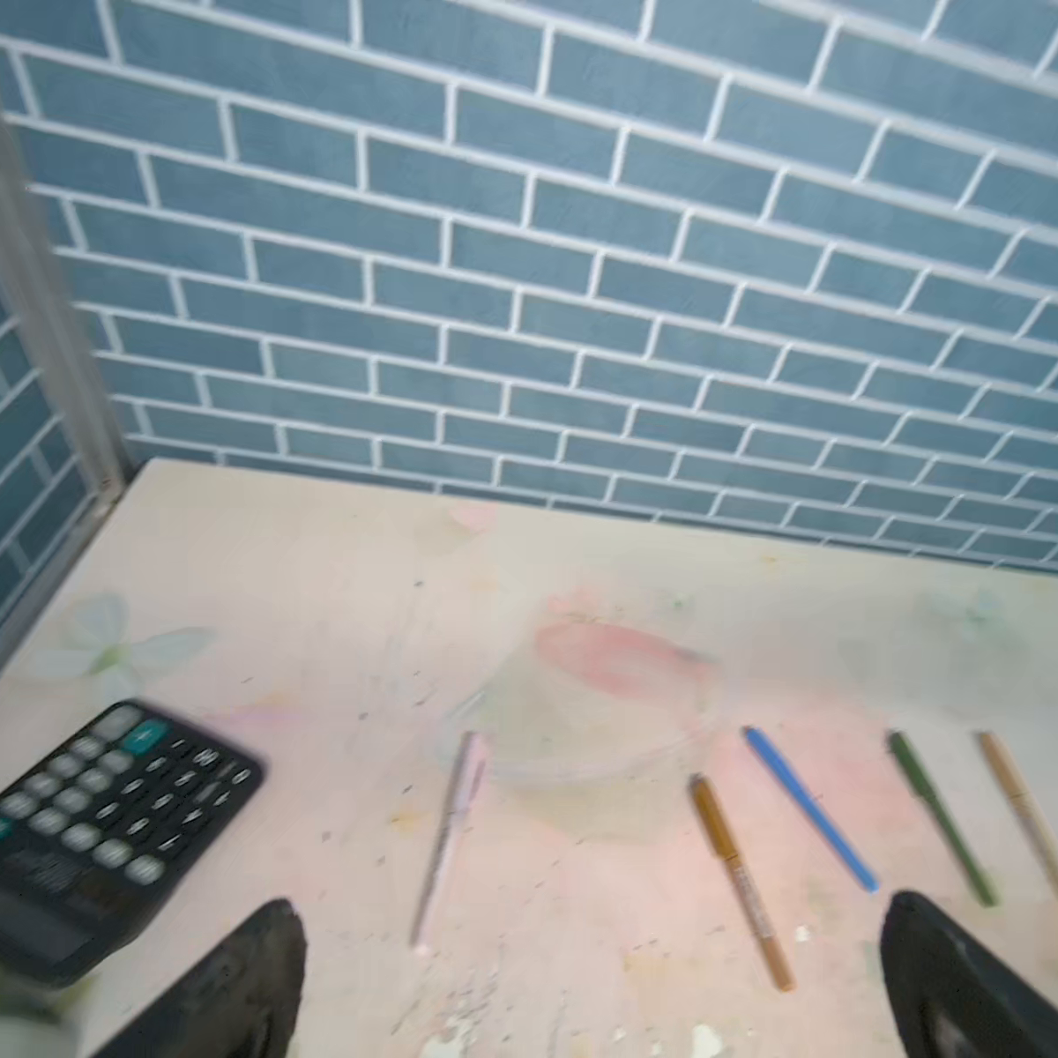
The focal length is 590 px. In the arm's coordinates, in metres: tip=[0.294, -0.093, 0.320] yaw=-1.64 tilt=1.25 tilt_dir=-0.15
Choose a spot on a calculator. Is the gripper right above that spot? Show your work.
Calculator: pixel (75, 835)
Where the gripper would land: below the picture
Gap right in the picture ~ -0.233 m
Gap up in the picture ~ 0.118 m
Picture right, in the arm's axes = (cos(yaw), sin(yaw)) = (cos(-1.64), sin(-1.64)) = (-0.069, -0.998)
Picture up, in the arm's axes = (-sin(yaw), cos(yaw)) = (0.998, -0.069)
Move = gap right * picture right + gap up * picture up = -0.233 * (-0.069, -0.998) + 0.118 * (0.998, -0.069) = (0.134, 0.224) m
Target = tip + move = (0.294, -0.093) + (0.134, 0.224) = (0.428, 0.131) m
Length of the move = sqrt(0.134**2 + 0.224**2) = 0.261 m
Lined up (within 0.02 m)? 0.261 >= 0.02, so no
